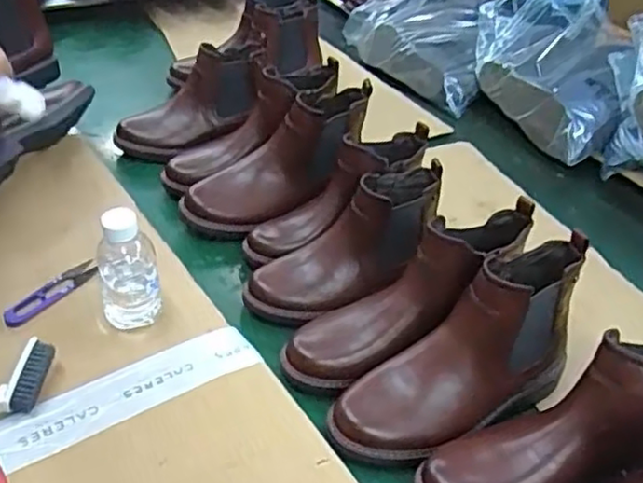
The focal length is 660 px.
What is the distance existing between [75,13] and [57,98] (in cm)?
56.0

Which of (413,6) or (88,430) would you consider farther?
(413,6)

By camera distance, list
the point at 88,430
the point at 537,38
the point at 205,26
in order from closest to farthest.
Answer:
the point at 88,430 < the point at 537,38 < the point at 205,26

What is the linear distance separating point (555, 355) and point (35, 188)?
0.665 m

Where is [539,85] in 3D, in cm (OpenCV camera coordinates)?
(36.4, -26.1, 110.4)

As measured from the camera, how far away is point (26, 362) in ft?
1.993

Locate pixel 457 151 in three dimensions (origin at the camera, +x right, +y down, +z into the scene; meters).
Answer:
(0.223, -0.148, 1.085)

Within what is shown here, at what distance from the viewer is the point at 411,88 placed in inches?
48.52

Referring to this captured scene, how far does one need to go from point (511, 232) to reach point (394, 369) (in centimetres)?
19.1

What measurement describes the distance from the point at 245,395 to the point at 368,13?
944 millimetres

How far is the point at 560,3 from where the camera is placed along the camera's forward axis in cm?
123.6

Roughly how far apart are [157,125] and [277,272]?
13.80 inches

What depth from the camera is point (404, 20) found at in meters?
1.302

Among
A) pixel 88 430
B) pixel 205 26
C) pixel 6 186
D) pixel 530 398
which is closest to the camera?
pixel 88 430

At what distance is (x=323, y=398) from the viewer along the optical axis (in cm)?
67.0

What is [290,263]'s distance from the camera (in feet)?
2.548

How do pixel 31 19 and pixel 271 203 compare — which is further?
pixel 31 19

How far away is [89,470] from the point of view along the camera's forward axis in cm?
56.2

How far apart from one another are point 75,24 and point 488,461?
118.3 cm

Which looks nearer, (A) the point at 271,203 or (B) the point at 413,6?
(A) the point at 271,203

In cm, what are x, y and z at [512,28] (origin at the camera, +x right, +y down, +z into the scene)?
(34.8, -38.9, 120.7)

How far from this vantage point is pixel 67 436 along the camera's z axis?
1.933ft

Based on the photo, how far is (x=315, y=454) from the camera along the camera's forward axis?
0.588 metres
